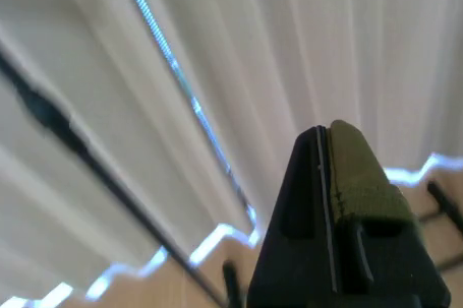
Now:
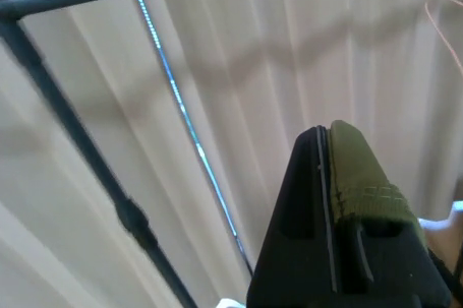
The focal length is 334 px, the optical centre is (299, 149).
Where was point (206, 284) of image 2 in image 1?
[201, 213]
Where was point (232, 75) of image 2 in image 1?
out of view
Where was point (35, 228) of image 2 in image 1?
[0, 139]
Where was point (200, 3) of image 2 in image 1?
out of view
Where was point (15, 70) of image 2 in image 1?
out of view
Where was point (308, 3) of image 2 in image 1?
out of view
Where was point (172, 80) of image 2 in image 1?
out of view
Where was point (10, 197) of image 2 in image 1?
out of view
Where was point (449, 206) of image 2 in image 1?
out of view
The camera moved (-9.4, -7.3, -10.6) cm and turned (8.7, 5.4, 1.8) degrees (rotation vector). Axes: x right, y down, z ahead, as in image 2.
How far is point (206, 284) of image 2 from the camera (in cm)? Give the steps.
In image 1: (201, 213)
Lens distortion: small
With the camera's turn undone = (201, 213) rotated by (-8.7, -5.4, -1.8) degrees = (164, 275)
Parallax in x = 164 - 206 = -42 px
Pixels from centre = 164 - 299 = -135 px
Depth = (focal length * move right - pixels from centre * move ahead) / parallax = (334 * (-9.4) - (-135) * (-10.6)) / (-42) = (-3139.6 - 1431) / (-42) = -4570.6 / (-42) = 108.8 cm
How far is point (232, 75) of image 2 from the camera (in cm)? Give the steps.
In image 1: out of view, so can't triangulate
Depth ~ 71.5 cm
